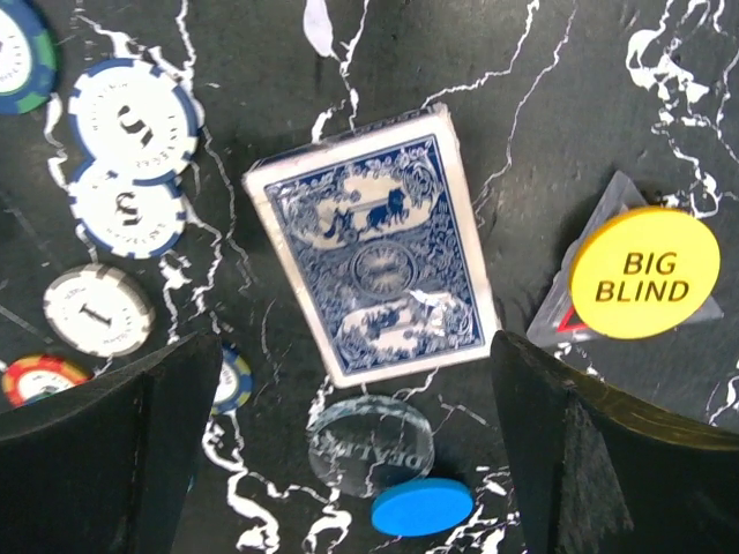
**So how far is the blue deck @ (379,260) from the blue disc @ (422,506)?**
5.5 inches

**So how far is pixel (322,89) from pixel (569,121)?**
3.2 inches

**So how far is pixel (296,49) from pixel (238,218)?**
2.4 inches

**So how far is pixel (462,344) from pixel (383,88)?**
3.6 inches

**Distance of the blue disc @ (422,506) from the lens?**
9.4 inches

